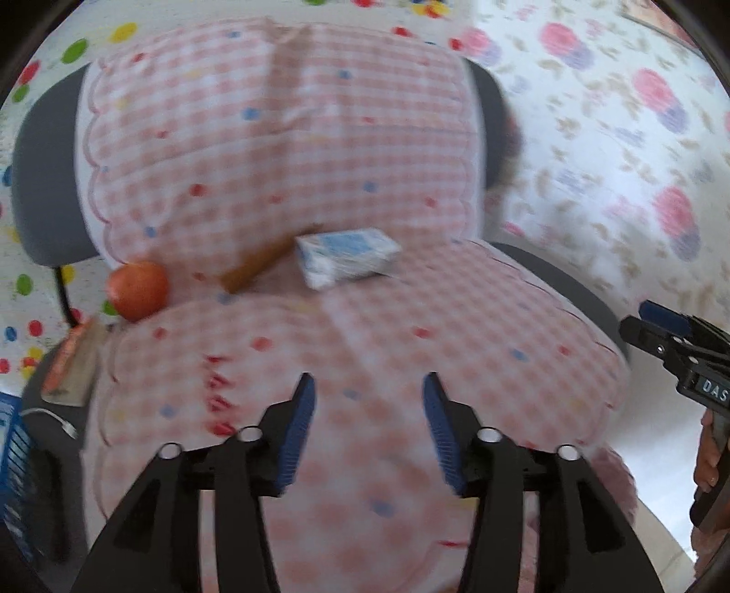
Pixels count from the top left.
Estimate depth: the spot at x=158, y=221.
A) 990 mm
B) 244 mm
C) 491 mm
B
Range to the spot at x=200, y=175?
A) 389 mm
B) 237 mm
B
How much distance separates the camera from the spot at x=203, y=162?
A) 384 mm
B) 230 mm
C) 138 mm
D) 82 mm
B
